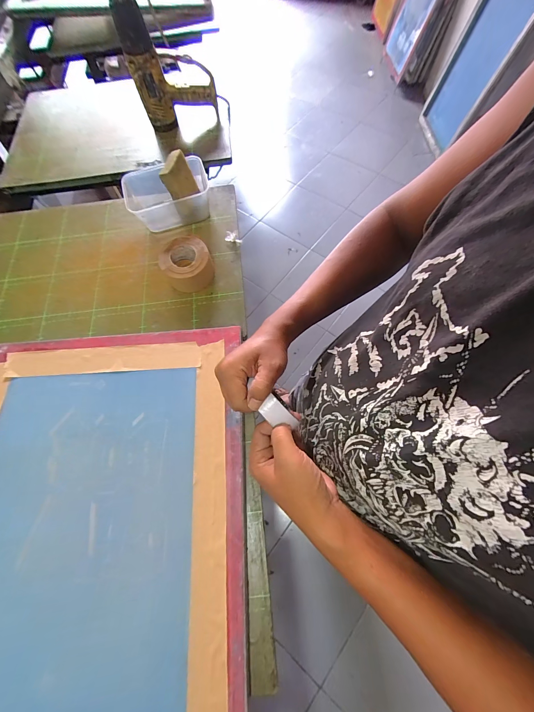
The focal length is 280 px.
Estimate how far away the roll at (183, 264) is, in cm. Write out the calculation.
Opposite edges: (186, 236), (186, 293)
Physical span ≈ 11.2 cm
Apparent span = 293 - 236 = 57 px
Distance = focal length × physical span / apparent span = 280 × 11.2 / 57 = 55.0 cm
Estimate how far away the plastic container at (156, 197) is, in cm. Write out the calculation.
Opposite edges: (125, 207), (208, 185)
Physical span ≈ 18.6 cm
Apparent span = √((208 - 125)² + (207 - 185)²) = 86 px
Distance = focal length × physical span / apparent span = 280 × 18.6 / 86 = 60.6 cm
